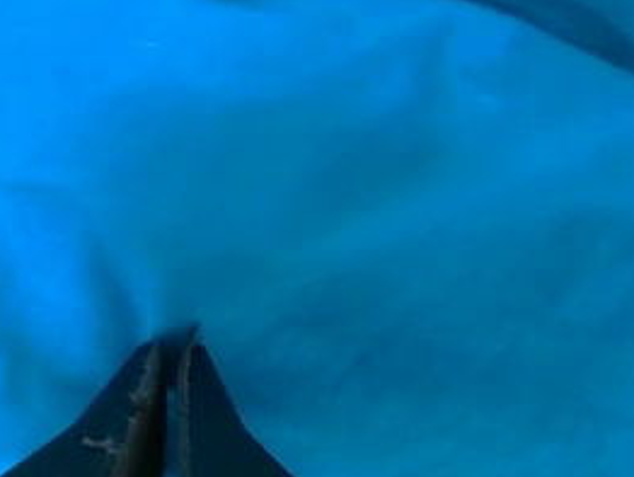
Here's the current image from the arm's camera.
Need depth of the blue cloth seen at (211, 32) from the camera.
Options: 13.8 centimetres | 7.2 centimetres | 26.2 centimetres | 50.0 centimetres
13.8 centimetres
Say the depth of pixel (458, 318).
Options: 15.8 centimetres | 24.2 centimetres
15.8 centimetres
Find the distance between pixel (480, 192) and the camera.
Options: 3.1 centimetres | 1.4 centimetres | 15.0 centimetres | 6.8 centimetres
15.0 centimetres
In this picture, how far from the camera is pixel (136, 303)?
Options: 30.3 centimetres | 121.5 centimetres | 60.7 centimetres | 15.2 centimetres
15.2 centimetres
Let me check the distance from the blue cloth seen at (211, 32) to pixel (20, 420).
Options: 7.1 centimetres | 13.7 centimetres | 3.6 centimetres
7.1 centimetres
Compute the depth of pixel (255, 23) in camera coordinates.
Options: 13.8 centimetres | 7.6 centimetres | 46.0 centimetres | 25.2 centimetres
13.8 centimetres
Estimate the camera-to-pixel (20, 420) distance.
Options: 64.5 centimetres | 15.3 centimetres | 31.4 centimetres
15.3 centimetres
